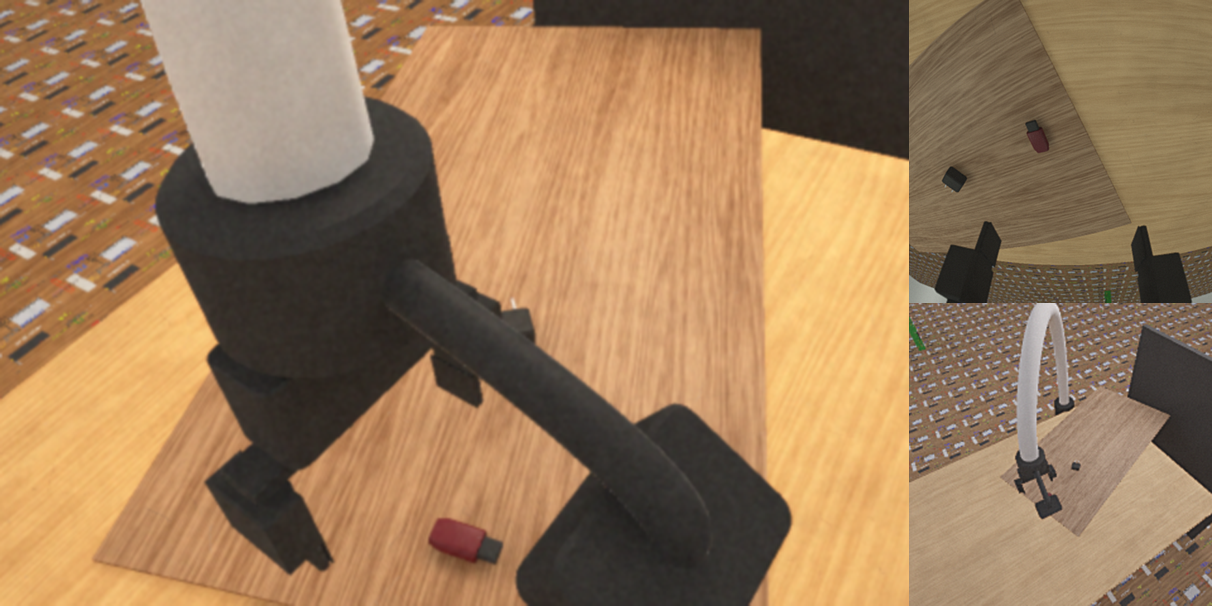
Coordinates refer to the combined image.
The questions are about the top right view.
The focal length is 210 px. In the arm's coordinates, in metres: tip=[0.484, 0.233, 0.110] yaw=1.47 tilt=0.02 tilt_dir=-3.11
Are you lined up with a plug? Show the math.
Plug: at (1037, 137)
Spot straight below the gripper: (1072, 126)
Error right in the image ≈ -0.036 m
Error up in the image ≈ -0.009 m
Image right, in the arm's axes = (cos(yaw), sin(yaw)) = (cos(1.47), sin(1.47)) = (0.101, 0.995)
Image up, in the arm's axes = (-sin(yaw), cos(yaw)) = (-0.995, 0.101)
Move = error right × image right + error up × image up = -0.036 × (0.101, 0.995) + (-0.009) × (-0.995, 0.101) = (0.005, -0.037) m
Goal = tip + move = (0.484, 0.233) + (0.005, -0.037) = (0.489, 0.196) m
Distance to move = √(0.005² + (-0.037)²) = 0.037 m
Lined up (within 0.02 m)? 0.037 ≥ 0.02, so no
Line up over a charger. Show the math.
Charger: at (954, 179)
Spot straight below the gripper: (1072, 126)
Error right in the image ≈ -0.160 m
Error up in the image ≈ -0.070 m
Image right, in the arm's axes = (cos(yaw), sin(yaw)) = (cos(1.47), sin(1.47)) = (0.101, 0.995)
Image up, in the arm's axes = (-sin(yaw), cos(yaw)) = (-0.995, 0.101)
Move = error right × image right + error up × image up = -0.160 × (0.101, 0.995) + (-0.070) × (-0.995, 0.101) = (0.053, -0.166) m
Goal = tip + move = (0.484, 0.233) + (0.053, -0.166) = (0.537, 0.067) m
Distance to move = √(0.053² + (-0.166)²) = 0.174 m
Lined up before moving (within 0.02 m)? 0.174 ≥ 0.02, so no
